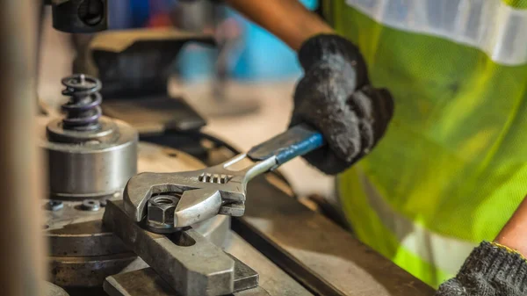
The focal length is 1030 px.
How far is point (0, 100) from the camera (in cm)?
54.0
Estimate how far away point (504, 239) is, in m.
0.851
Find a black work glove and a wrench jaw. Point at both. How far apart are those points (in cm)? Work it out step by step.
Black work glove: pixel (339, 103), depth ~ 99.6 cm
Wrench jaw: pixel (191, 198), depth ~ 81.2 cm
Gap across the image ~ 15.4 cm
Depth gap = 99.6 - 81.2 = 18.4 cm
Straight-line distance = sqrt(gap across the image**2 + depth gap**2) = sqrt(15.4**2 + 18.4**2) = 24.0 cm
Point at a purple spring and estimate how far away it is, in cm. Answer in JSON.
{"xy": [82, 102], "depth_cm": 90.4}
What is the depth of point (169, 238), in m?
0.792
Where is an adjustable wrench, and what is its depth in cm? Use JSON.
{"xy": [218, 179], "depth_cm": 86.2}
